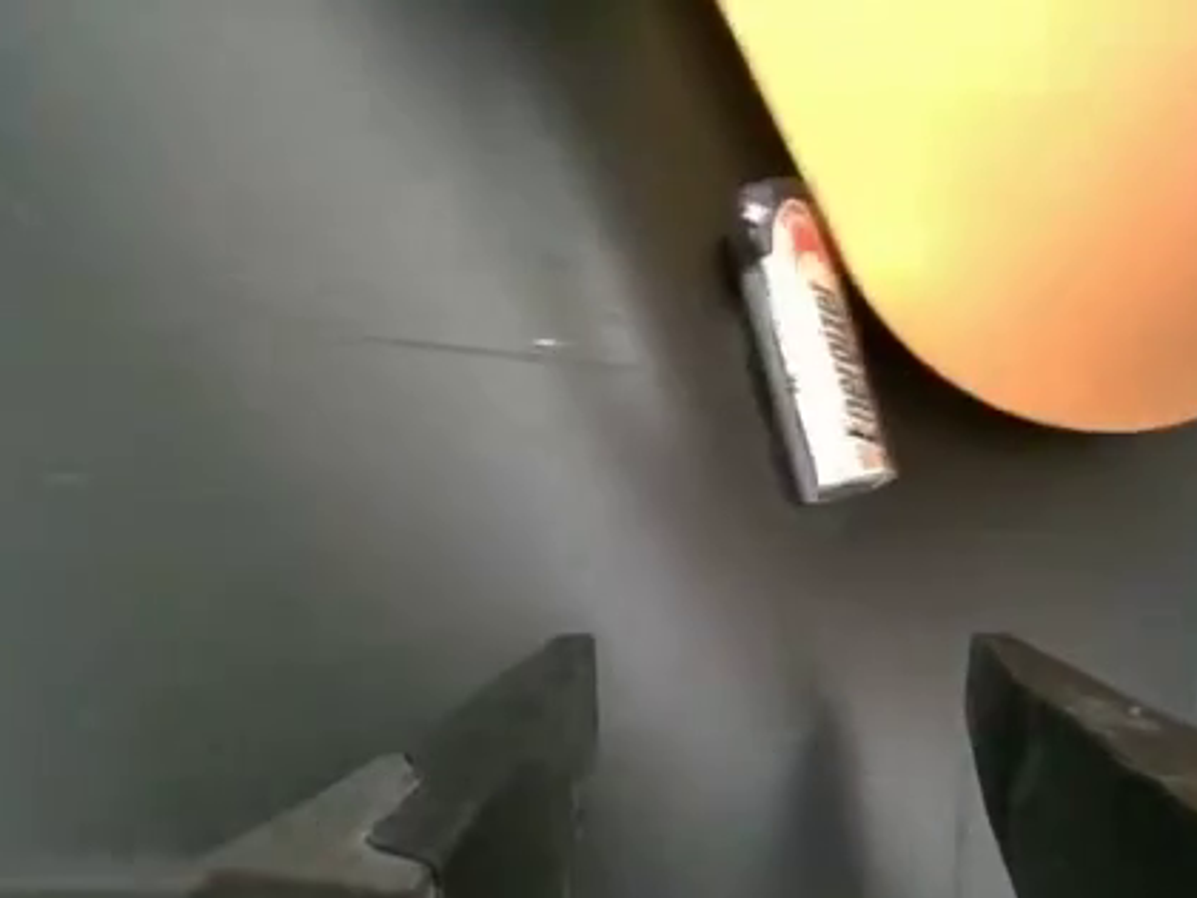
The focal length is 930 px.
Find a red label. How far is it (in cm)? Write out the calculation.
Location: (810, 340)
Edges: (761, 183), (847, 497)
Span in the image = sqrt((847 - 761)^2 + (497 - 183)^2) = 326 px
Actual span: about 5.0 cm
Distance from the camera = focal length * actual span / span in the image = 930 * 5.0 / 326 = 14.3 cm
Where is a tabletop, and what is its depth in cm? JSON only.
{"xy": [143, 429], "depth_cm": 13.6}
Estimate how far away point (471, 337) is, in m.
0.14
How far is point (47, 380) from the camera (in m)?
0.14
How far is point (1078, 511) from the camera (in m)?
0.15
